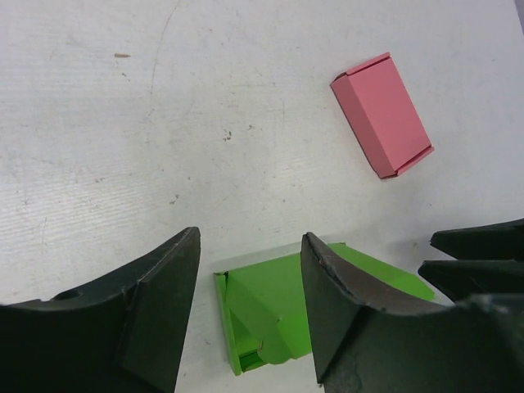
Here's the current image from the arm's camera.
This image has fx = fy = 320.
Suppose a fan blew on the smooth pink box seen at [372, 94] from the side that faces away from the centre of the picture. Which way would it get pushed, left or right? left
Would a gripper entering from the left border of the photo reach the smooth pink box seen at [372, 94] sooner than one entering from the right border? no
